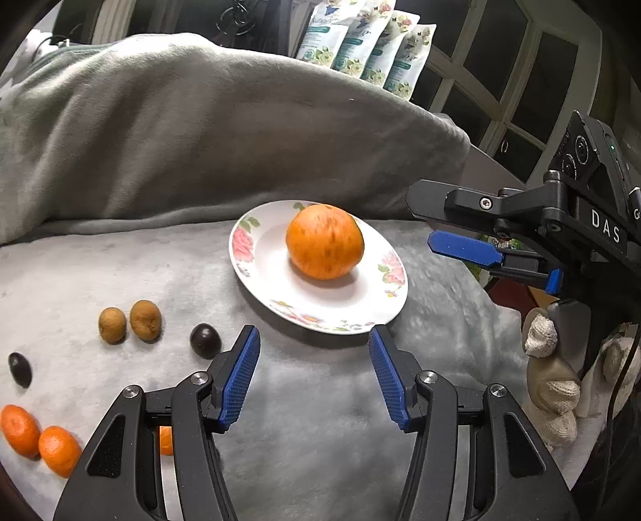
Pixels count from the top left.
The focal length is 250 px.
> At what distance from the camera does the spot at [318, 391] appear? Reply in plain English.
The spot at [318, 391] is at a depth of 163 mm.
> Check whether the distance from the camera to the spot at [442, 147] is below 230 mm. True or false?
False.
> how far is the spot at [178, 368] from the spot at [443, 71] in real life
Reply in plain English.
The Euclidean distance from the spot at [443, 71] to the spot at [178, 368] measures 1551 mm.
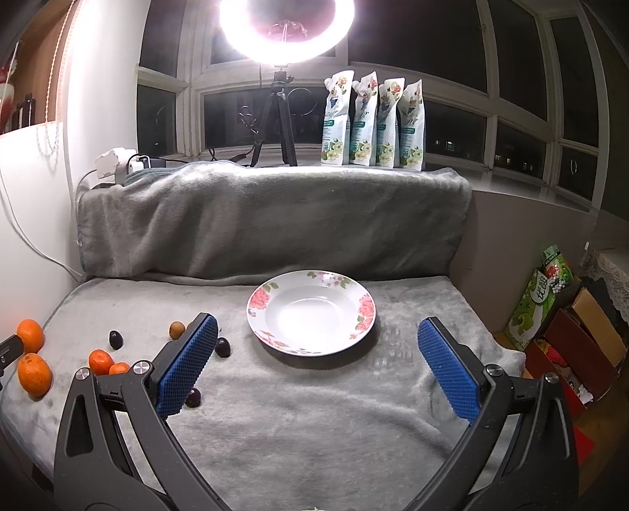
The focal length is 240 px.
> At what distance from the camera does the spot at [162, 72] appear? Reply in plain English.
The spot at [162, 72] is at a depth of 672 mm.
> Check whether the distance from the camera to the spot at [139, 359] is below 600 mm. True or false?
True.
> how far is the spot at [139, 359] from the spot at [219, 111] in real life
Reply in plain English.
The Euclidean distance from the spot at [219, 111] to the spot at [139, 359] measures 1128 mm.
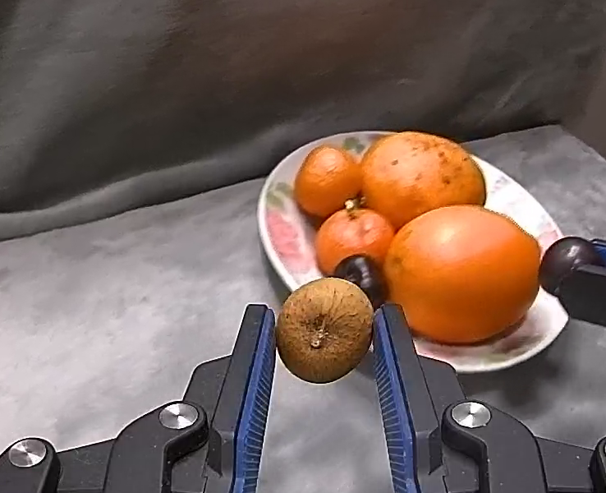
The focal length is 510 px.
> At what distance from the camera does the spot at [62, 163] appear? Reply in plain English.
The spot at [62, 163] is at a depth of 251 mm.
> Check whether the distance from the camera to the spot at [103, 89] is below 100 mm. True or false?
False.
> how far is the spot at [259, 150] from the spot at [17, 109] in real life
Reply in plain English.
The Euclidean distance from the spot at [17, 109] to the spot at [259, 150] measures 153 mm.
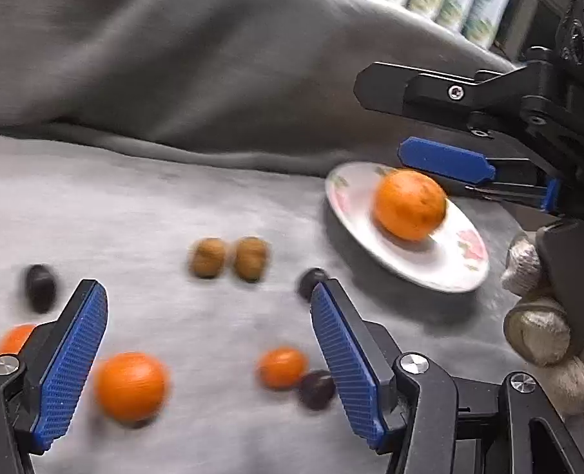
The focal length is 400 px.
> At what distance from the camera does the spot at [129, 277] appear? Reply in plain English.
The spot at [129, 277] is at a depth of 241 mm.
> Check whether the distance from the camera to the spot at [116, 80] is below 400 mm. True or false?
True.
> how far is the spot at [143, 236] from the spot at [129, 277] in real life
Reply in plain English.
The Euclidean distance from the spot at [129, 277] to the spot at [143, 236] measures 41 mm.
